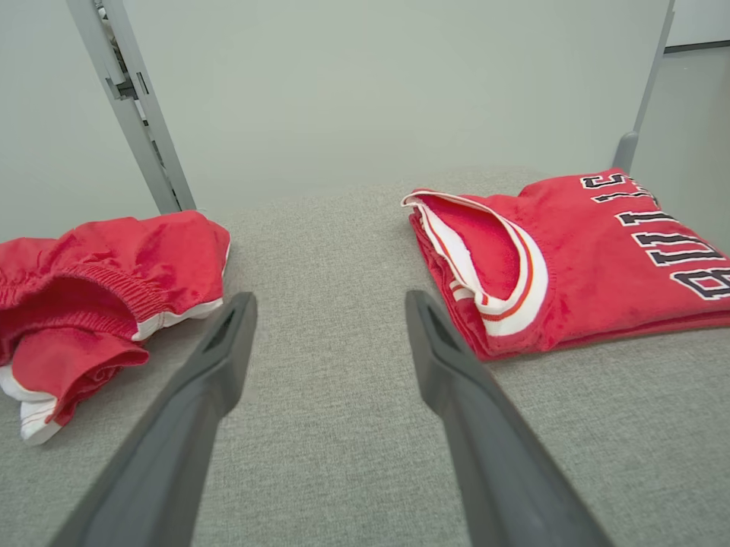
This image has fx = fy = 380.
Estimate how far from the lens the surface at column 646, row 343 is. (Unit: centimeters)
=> Approximately 24.2 centimeters
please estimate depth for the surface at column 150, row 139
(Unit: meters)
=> Approximately 0.650 meters
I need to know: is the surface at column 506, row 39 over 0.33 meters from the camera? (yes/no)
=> Yes
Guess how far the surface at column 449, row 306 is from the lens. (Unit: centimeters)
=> Approximately 25.6 centimeters
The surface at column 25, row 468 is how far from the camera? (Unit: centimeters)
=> Approximately 18.0 centimeters
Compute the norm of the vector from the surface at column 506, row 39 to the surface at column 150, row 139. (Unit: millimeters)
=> Approximately 673 millimeters
